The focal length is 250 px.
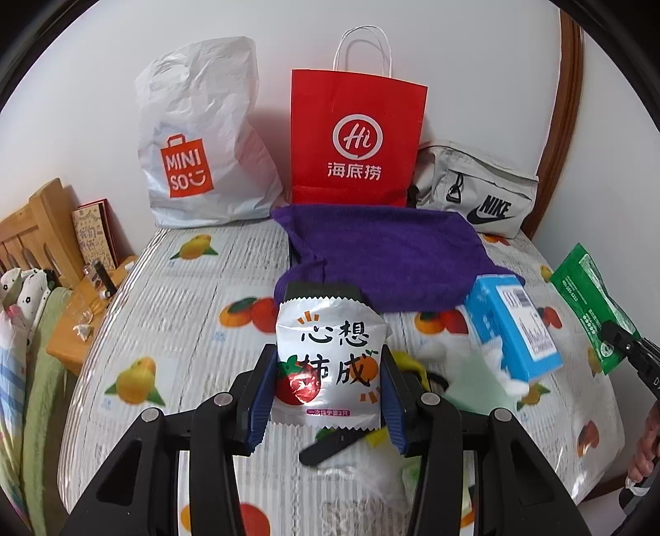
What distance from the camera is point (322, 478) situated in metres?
0.180

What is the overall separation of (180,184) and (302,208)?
212 millimetres

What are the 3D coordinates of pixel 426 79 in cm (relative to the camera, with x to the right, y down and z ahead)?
(21.7, -44.8, 37.9)

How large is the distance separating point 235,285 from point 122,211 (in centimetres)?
54.2

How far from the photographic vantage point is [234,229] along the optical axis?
421 millimetres

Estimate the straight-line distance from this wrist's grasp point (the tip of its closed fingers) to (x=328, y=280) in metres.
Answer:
0.216

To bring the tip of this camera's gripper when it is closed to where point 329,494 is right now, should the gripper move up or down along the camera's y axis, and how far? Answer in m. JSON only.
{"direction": "down", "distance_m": 0.149}

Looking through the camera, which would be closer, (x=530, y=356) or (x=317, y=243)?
(x=530, y=356)

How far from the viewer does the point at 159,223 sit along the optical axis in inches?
15.92

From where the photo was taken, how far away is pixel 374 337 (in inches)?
4.24

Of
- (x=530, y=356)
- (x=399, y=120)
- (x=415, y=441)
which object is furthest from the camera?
(x=399, y=120)

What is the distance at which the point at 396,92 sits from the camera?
1.033 feet

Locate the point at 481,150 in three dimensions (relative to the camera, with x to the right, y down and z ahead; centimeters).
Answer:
(39.6, -34.6, 48.6)

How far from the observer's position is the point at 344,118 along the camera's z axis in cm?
35.0

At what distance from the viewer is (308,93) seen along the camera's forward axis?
0.320 meters

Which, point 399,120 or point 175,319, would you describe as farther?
point 399,120

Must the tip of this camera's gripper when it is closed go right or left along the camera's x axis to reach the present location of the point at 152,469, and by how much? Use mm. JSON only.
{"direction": "left", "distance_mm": 45}

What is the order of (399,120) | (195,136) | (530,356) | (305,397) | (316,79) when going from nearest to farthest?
(305,397), (530,356), (195,136), (316,79), (399,120)

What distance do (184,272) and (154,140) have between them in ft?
0.729

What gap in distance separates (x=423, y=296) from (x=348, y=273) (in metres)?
0.111

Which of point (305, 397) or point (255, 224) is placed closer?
point (305, 397)

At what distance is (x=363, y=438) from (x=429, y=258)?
30.6cm

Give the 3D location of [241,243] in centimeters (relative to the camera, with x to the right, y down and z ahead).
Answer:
(-13.8, -7.0, 39.5)

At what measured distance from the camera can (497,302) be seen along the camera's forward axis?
266 millimetres

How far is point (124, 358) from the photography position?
0.762ft

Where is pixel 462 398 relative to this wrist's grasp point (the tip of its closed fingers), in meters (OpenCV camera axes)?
(0.120, 0.063, 0.052)

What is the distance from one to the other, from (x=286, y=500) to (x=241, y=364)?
150mm
